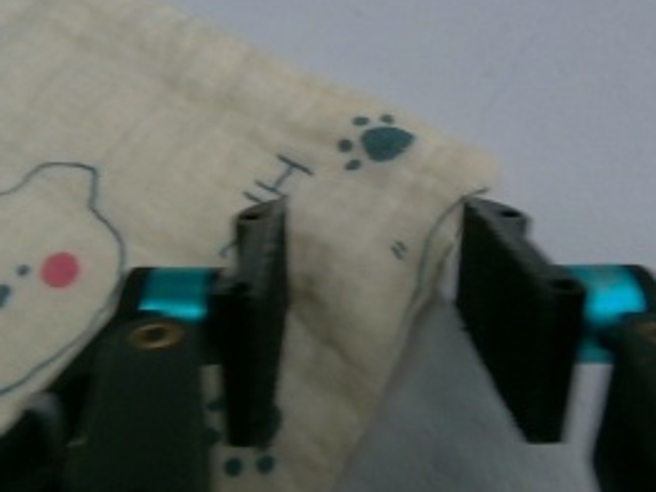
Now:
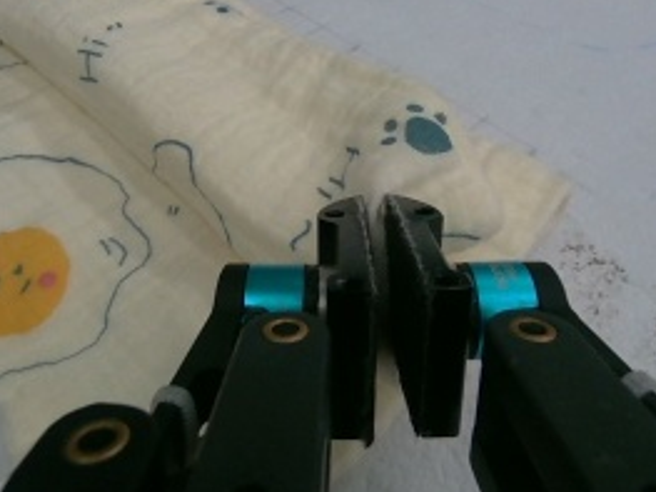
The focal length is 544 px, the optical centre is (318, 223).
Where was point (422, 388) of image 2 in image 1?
on the gripper
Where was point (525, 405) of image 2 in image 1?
on the gripper
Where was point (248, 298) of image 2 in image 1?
on the gripper
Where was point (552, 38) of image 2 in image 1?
hidden
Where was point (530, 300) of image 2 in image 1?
on the gripper
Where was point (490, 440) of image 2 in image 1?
on the gripper
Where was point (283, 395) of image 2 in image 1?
on the gripper
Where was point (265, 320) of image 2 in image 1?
on the gripper
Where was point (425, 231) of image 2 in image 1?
on the gripper
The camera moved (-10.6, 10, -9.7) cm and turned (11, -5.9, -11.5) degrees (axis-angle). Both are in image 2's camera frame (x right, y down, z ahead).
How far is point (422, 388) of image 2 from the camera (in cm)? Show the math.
In image 1: it moves with the camera, so can't triangulate
Estimated depth ≈ 7.8 cm
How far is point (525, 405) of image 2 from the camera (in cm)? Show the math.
In image 1: it moves with the camera, so can't triangulate
Estimated depth ≈ 5.9 cm
